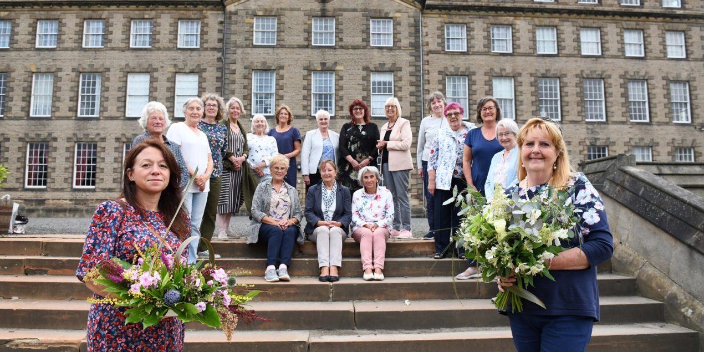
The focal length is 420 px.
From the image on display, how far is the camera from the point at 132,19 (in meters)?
22.5

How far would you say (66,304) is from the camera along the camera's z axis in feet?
15.3

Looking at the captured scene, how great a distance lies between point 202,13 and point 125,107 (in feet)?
21.0

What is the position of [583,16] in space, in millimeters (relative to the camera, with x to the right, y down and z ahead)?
(12830, -8795, 23442)

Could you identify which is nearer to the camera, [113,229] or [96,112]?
[113,229]

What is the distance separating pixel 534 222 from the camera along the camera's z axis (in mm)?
1926

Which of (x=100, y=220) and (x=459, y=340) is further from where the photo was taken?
(x=459, y=340)

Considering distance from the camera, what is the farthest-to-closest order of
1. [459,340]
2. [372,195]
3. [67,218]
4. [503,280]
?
[67,218]
[372,195]
[459,340]
[503,280]

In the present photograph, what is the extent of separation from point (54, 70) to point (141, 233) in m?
25.5

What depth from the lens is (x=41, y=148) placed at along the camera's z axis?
21.9m

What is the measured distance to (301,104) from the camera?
21425 millimetres

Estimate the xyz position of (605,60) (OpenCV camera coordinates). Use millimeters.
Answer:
(13979, -6383, 23362)

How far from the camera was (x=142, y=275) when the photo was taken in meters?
1.76

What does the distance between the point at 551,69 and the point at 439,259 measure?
21692 mm

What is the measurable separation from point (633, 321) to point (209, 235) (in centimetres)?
540

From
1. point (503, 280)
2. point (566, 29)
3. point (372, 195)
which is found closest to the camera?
point (503, 280)

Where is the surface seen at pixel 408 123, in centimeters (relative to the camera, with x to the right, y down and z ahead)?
(91, -84, 685)

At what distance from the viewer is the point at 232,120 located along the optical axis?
6860 millimetres

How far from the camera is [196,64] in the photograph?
72.3 feet

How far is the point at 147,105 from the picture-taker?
4.85 m

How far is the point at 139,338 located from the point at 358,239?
384 centimetres

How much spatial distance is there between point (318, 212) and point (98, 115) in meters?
20.8
